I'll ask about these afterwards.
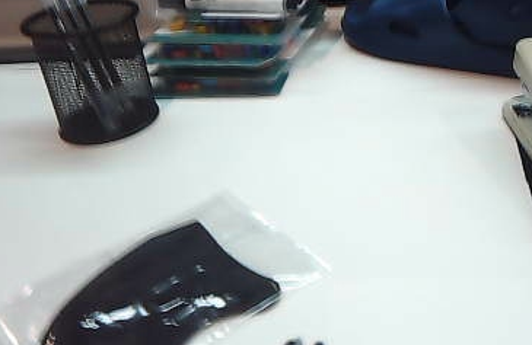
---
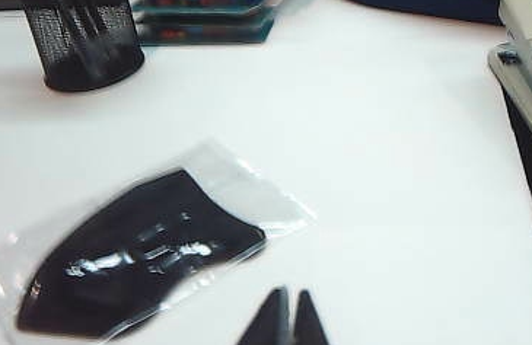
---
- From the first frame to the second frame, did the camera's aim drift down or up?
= down
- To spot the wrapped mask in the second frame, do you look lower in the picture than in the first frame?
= no
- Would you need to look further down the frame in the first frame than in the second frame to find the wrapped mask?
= yes
